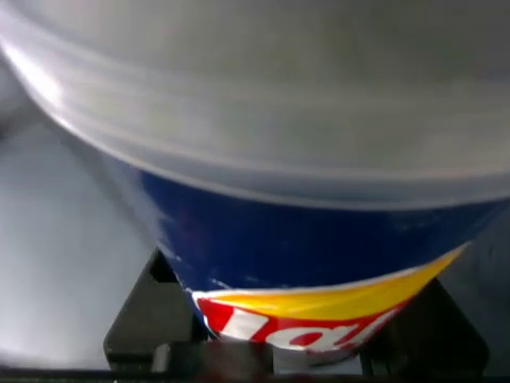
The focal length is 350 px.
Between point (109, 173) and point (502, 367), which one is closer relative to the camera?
point (502, 367)

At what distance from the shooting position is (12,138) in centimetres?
35.6

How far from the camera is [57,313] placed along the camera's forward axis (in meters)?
0.250

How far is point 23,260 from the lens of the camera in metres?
0.276

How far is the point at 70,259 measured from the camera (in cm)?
27.5

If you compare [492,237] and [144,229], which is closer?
[492,237]

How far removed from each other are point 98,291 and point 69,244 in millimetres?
52

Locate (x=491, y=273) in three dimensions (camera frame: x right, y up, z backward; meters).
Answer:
(0.152, -0.053, -0.227)

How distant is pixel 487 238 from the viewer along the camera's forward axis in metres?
0.219

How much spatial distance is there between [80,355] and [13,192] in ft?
0.566

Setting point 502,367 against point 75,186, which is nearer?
point 502,367

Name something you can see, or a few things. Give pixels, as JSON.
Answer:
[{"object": "held can", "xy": [334, 265]}]

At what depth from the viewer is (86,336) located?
0.240 meters

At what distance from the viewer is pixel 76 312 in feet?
0.820

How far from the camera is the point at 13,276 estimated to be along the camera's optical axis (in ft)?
0.879

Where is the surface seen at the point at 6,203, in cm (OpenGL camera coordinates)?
(-22.5, -1.1, -30.8)

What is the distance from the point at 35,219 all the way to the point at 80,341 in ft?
0.397
